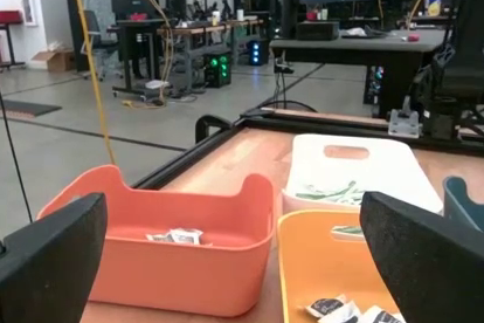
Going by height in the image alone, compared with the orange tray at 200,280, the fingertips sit higher.
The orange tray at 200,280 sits 208 mm from the gripper's fingertips.
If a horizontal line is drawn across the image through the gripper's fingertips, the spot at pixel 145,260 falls below it.
